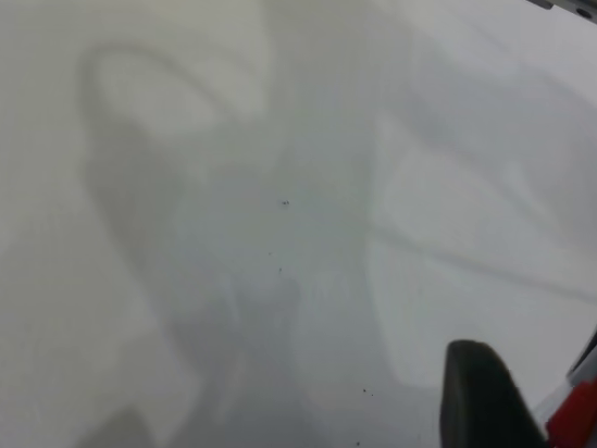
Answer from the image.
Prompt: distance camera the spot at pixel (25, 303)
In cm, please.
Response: Looks like 19.7 centimetres.

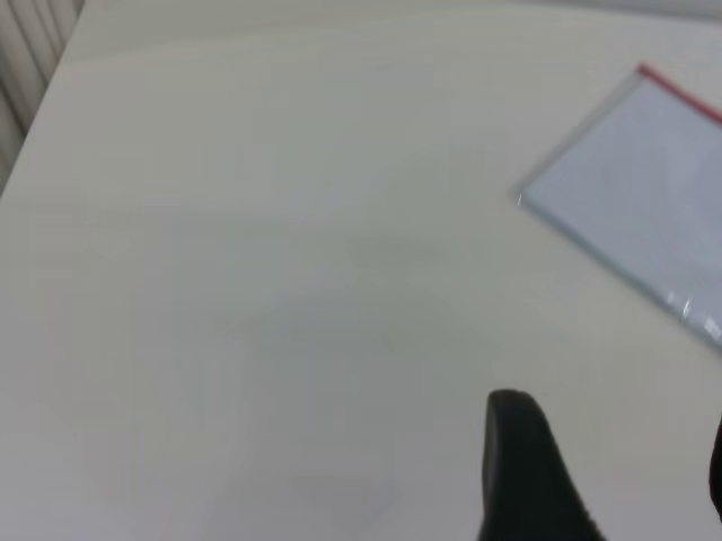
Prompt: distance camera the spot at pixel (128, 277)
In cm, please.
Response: Looks like 56.8 centimetres.

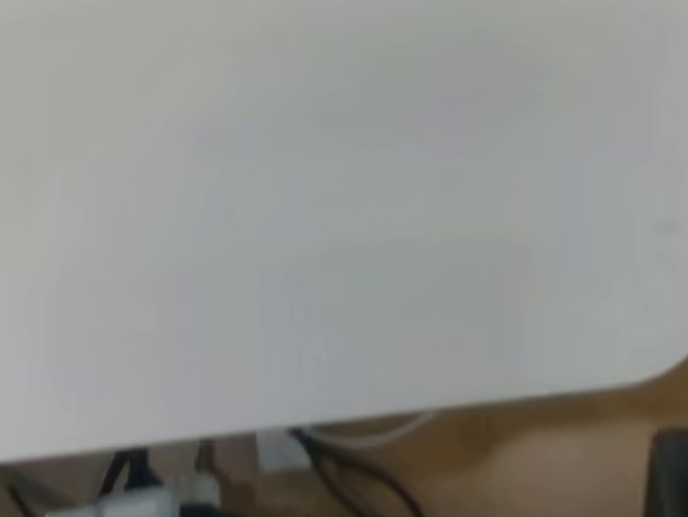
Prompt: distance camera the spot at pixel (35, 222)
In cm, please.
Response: Looks like 47.3 centimetres.

